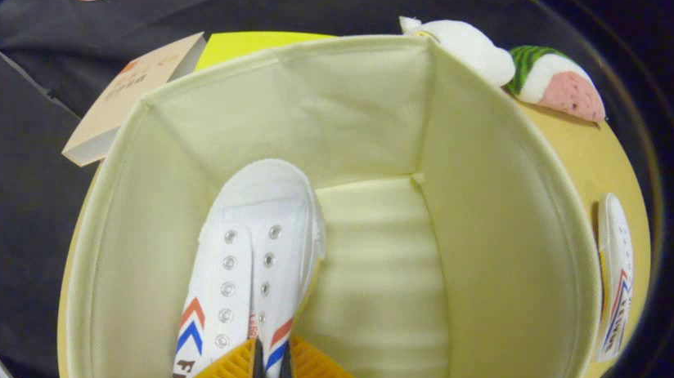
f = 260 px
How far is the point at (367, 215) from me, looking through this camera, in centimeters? Approximately 23.6 cm
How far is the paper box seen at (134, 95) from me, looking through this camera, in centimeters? Approximately 21.9 cm
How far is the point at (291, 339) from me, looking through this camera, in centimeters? Approximately 11.5 cm
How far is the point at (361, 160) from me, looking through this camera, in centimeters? Approximately 21.9 cm
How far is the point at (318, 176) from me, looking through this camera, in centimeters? Approximately 23.1 cm
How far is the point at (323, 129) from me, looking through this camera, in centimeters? Approximately 18.4 cm
